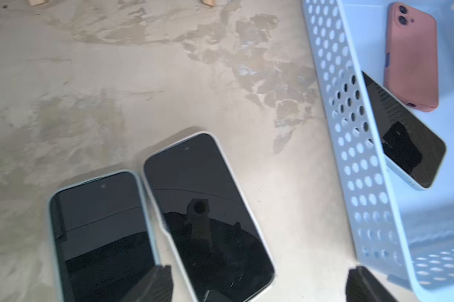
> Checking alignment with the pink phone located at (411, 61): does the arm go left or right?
The side of the gripper that the pink phone located at (411, 61) is on is the right.
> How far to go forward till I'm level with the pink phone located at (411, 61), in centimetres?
The approach depth from the fingertips to the pink phone located at (411, 61) is about 27.2 cm.
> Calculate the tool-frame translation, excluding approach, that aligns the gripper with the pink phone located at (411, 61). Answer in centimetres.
The in-plane displacement from the gripper axis to the pink phone located at (411, 61) amounts to 19.5 cm right and 2.4 cm up.
